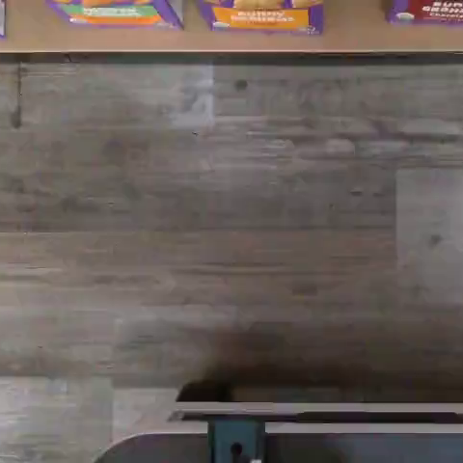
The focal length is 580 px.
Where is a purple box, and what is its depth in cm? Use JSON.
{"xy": [299, 16], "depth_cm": 65.4}
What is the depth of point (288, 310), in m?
0.79
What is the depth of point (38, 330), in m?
0.80
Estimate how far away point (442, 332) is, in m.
0.79
